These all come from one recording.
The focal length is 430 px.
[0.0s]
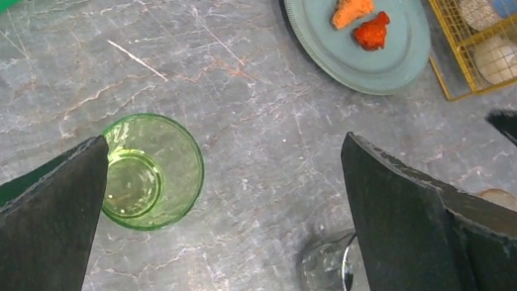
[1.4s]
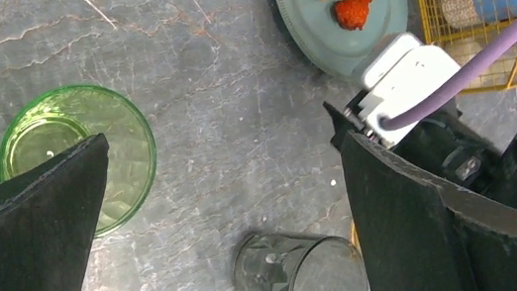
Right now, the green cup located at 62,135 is 20 cm from the gripper tips.
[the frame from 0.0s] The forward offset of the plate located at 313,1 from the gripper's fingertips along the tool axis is 34 cm.
